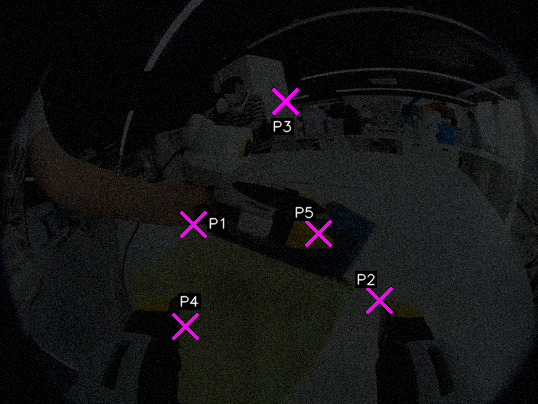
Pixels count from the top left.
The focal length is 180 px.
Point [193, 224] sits 0.449m from the camera.
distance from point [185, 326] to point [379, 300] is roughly 0.238m
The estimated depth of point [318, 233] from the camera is 0.160m.
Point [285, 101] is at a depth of 2.906m.
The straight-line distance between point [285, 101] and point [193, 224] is 3.364m.
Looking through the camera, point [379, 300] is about 0.168m away.
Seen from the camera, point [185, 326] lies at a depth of 0.173m.
